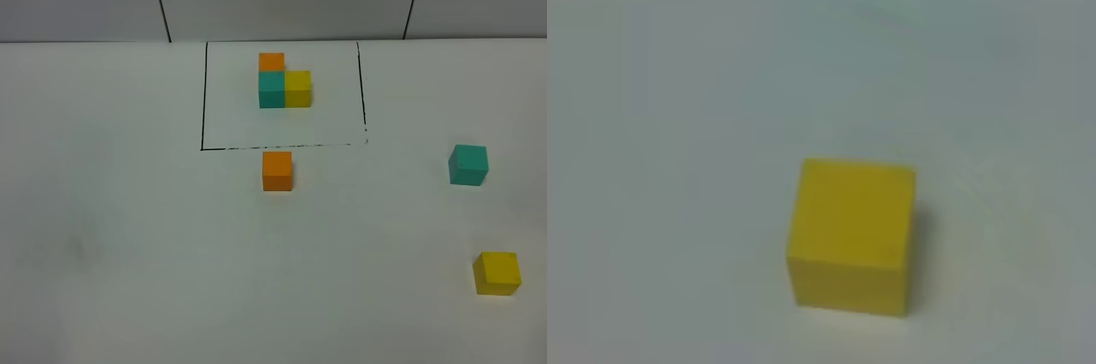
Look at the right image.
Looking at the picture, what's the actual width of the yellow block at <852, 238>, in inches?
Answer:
about 1.5 inches
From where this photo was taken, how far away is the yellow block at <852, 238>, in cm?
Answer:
about 32.0 centimetres
